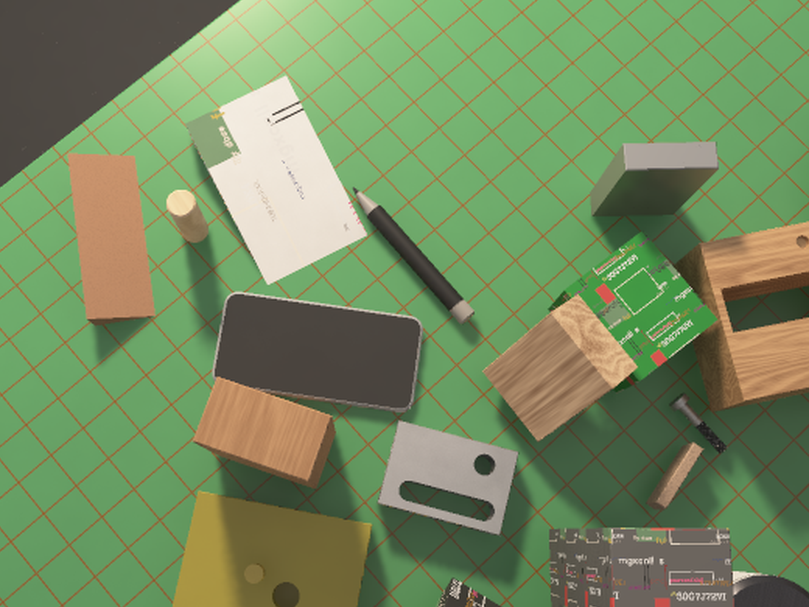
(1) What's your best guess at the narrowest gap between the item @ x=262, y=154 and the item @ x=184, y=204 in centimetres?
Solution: About 1.9 cm.
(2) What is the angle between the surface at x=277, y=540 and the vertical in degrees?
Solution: About 90 degrees.
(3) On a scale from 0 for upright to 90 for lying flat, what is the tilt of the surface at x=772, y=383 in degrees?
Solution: About 90 degrees.
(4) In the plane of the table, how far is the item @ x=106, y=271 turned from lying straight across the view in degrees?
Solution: About 80 degrees.
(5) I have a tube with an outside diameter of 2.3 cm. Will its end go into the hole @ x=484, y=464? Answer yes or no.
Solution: No.
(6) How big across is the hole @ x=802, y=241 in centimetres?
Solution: About 0.9 cm.
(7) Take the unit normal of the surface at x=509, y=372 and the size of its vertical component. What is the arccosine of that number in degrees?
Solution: About 53 degrees.
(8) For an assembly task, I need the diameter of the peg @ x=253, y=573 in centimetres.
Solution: About 1.2 cm.
